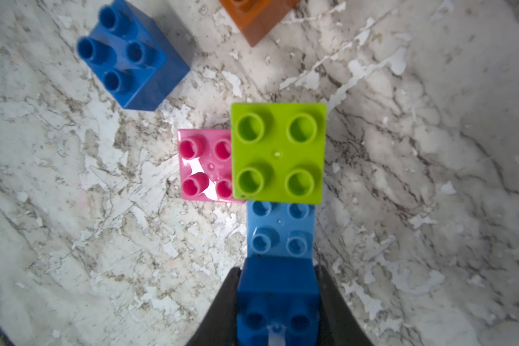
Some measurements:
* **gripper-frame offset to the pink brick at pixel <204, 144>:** 0.031 metres to the left / 0.056 metres up / 0.021 metres forward.
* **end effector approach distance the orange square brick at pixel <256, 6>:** 0.032 metres.
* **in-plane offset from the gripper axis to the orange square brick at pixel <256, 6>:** 0.007 metres to the left / 0.104 metres up.
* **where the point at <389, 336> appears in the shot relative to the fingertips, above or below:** Below.
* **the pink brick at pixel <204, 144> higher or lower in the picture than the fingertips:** Higher.
